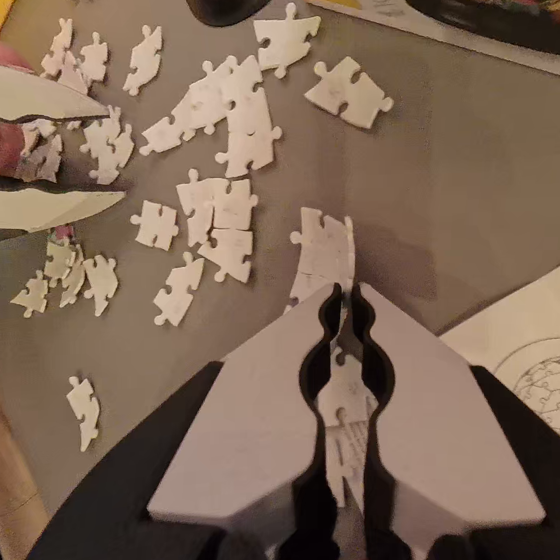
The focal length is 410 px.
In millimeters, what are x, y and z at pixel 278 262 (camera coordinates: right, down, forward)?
(2, -7, 201)

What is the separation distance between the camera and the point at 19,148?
0.314 metres

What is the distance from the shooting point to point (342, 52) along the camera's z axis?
0.198 metres

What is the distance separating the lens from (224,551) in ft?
0.184

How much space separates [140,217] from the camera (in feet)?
0.879

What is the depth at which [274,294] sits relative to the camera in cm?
19.9

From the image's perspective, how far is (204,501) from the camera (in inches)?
2.55

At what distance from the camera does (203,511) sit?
0.063m

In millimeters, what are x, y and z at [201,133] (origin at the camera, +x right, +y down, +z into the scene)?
(-39, -79, 249)

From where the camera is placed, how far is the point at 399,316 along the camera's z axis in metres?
0.109

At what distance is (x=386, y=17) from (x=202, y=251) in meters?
0.137

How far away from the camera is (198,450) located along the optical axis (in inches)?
2.91

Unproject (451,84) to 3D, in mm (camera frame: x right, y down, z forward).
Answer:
(70, -76, 162)
